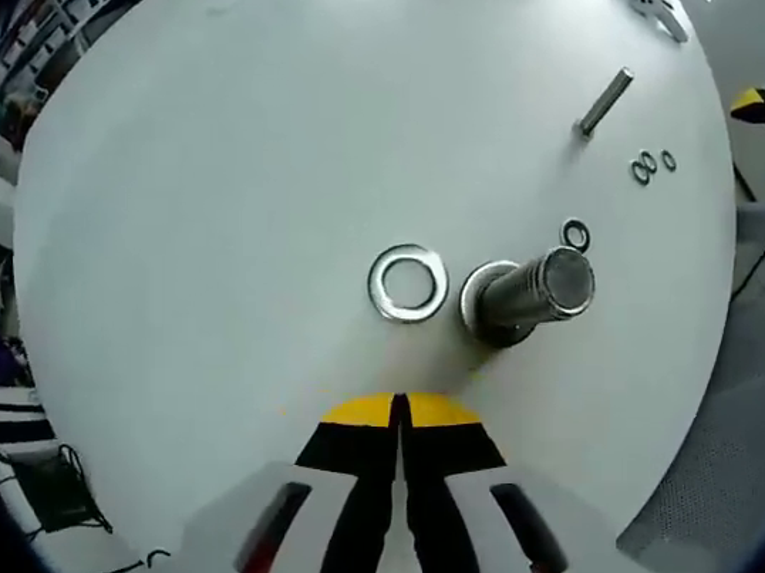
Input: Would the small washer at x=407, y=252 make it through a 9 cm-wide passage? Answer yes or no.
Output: Yes
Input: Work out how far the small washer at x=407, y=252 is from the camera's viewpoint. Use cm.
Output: 13.9 cm
